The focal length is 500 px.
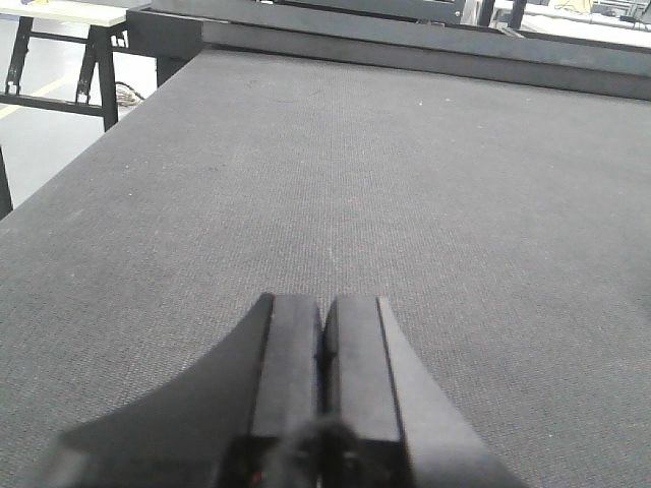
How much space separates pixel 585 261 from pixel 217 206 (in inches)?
11.80

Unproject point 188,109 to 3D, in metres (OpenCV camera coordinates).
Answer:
(-0.157, -0.141, 0.631)

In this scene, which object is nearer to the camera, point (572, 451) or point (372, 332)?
point (372, 332)

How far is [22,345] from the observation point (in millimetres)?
263

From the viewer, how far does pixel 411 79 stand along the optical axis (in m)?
0.873

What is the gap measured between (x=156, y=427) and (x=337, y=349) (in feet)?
0.123

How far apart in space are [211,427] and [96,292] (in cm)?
26.6

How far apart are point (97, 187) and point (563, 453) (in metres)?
0.382

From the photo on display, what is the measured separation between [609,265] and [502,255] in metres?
0.086

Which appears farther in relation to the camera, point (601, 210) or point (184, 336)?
point (601, 210)

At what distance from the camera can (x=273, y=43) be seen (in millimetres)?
1048

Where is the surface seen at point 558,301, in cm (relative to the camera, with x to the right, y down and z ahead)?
(16.9, 5.5, 34.8)

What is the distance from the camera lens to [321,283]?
1.100ft

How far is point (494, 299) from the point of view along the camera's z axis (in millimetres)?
341

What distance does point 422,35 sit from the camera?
1.066 meters

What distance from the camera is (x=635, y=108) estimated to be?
88.0cm

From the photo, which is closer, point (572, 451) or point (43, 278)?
point (572, 451)

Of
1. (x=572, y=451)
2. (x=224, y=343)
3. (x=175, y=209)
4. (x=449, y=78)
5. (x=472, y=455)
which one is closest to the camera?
(x=472, y=455)

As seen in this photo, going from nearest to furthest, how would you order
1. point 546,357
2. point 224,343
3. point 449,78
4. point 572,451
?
point 224,343, point 572,451, point 546,357, point 449,78

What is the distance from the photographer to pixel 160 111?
61.3 cm

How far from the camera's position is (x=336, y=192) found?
0.467 metres

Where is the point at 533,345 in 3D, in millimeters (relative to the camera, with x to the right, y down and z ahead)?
(132, 74, 304)
